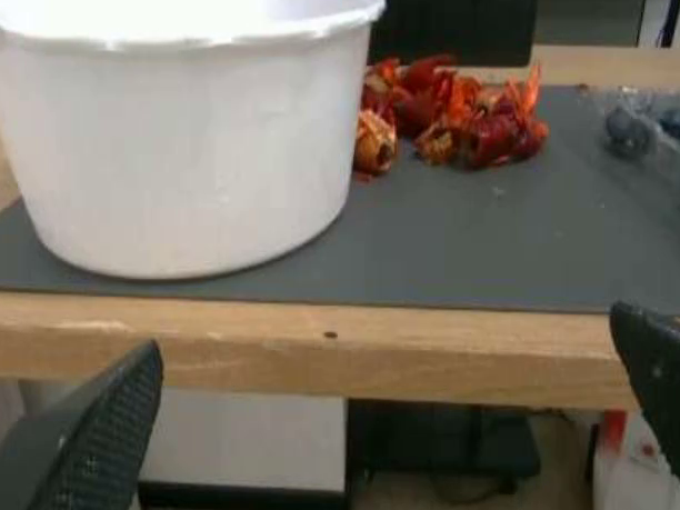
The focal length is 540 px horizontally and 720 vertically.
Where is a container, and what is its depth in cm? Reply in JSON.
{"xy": [177, 113], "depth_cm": 22.2}
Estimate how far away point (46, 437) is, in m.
0.085
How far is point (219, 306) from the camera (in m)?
0.252
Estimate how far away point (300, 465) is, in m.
1.135
